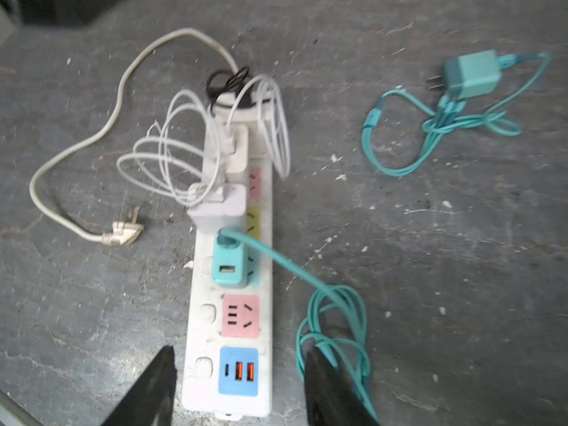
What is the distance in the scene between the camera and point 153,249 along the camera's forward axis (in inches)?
10.44

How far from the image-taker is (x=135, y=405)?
0.057 meters

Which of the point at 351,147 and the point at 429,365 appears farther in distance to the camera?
the point at 351,147

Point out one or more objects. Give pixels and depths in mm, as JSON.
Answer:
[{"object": "long white power strip", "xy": [205, 338], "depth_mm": 215}, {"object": "teal plug-in charger", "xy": [228, 262], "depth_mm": 193}]

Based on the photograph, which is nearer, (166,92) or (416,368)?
(416,368)

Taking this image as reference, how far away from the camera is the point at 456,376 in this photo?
0.252 metres

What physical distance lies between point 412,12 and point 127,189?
45.7 cm

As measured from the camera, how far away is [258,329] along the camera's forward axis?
221 mm

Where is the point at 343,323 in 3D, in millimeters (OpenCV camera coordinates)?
(55, 101, 257)

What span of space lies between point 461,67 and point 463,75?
10 millimetres

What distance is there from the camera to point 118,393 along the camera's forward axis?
220 mm

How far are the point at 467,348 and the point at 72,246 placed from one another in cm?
42.4

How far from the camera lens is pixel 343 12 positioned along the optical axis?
0.389m

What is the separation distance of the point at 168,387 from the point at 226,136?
0.585ft

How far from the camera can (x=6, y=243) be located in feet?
0.832

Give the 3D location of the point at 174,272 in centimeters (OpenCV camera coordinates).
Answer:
(-12.2, 6.2, 25.9)

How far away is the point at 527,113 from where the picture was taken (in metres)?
0.346
